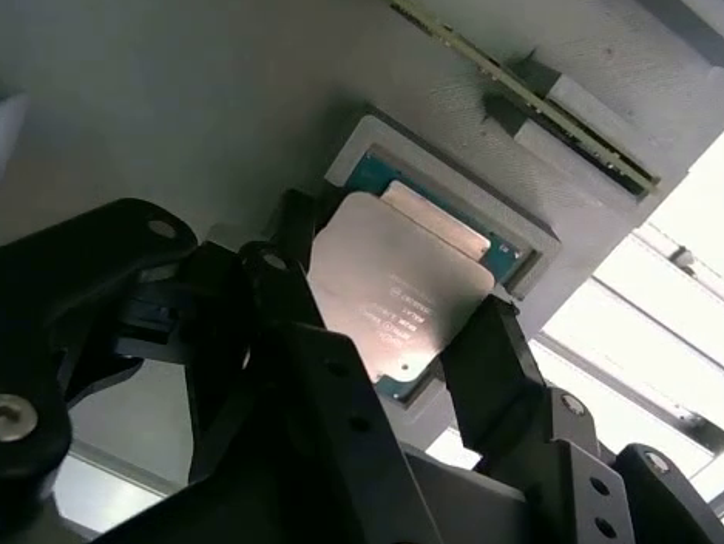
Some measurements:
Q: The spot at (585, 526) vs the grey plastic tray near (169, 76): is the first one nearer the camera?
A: Yes
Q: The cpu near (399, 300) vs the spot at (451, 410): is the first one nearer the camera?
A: Yes
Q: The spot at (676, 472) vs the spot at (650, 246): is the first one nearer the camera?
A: Yes
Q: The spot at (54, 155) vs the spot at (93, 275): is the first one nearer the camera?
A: No
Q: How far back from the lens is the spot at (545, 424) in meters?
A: 0.11 m
